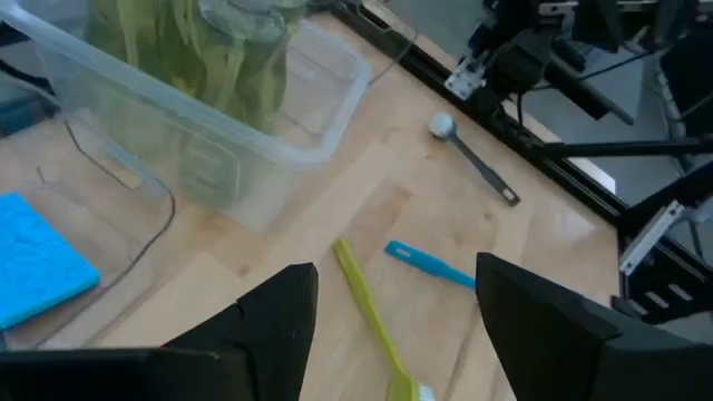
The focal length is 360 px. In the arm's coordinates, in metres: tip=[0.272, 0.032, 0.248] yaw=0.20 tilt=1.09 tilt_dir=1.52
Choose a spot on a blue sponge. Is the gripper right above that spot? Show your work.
Blue sponge: pixel (48, 273)
Going straight down, the gripper lands: below the picture
Error right in the picture ≈ -0.158 m
Error up in the picture ≈ 0.072 m
Picture right, in the arm's axes = (cos(yaw), sin(yaw)) = (cos(0.20), sin(0.20)) = (0.980, 0.199)
Picture up, in the arm's axes = (-sin(yaw), cos(yaw)) = (-0.199, 0.980)
Move = error right × picture right + error up × picture up = -0.158 × (0.980, 0.199) + 0.072 × (-0.199, 0.980) = (-0.169, 0.039) m
Goal = tip + move = (0.272, 0.032) + (-0.169, 0.039) = (0.103, 0.071) m
Length of the move = √((-0.169)² + 0.039²) = 0.173 m
Lined up (within 0.02 m)? 0.173 ≥ 0.02, so no
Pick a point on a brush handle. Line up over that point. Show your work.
Brush handle: pixel (342, 251)
Going straight down, the gripper lands: below the picture
Error right in the picture ≈ 0.079 m
Error up in the picture ≈ 0.157 m
Picture right, in the arm's axes = (cos(yaw), sin(yaw)) = (cos(0.20), sin(0.20)) = (0.980, 0.199)
Picture up, in the arm's axes = (-sin(yaw), cos(yaw)) = (-0.199, 0.980)
Move = error right × picture right + error up × picture up = 0.079 × (0.980, 0.199) + 0.157 × (-0.199, 0.980) = (0.046, 0.170) m
Goal = tip + move = (0.272, 0.032) + (0.046, 0.170) = (0.318, 0.202) m
Length of the move = √(0.046² + 0.170²) = 0.176 m
Already lined up (within 0.02 m)? 0.176 ≥ 0.02, so no
